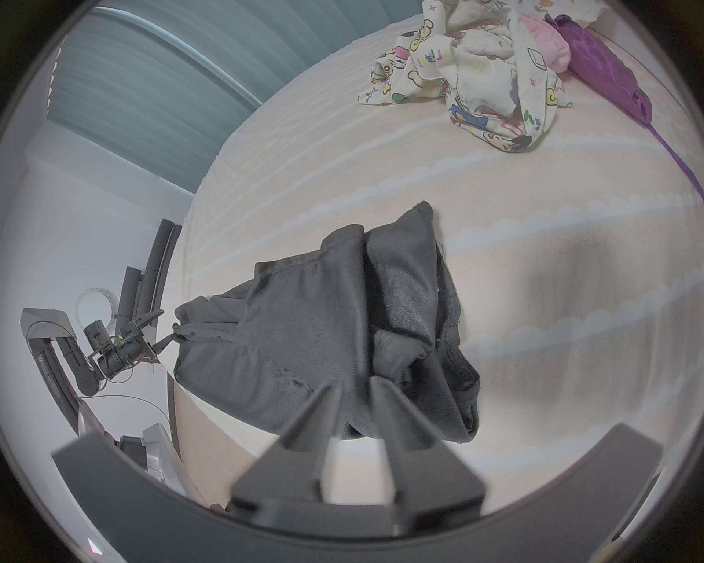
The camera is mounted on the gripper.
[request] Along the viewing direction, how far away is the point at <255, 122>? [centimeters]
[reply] approx. 67.7cm
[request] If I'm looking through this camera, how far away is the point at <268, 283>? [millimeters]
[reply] approx. 217mm
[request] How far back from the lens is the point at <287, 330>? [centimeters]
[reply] approx. 17.8cm
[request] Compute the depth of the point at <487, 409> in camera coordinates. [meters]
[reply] approx. 0.090m
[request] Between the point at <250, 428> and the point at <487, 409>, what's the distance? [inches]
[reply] approx. 9.9in
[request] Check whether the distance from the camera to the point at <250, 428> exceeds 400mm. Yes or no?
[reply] no
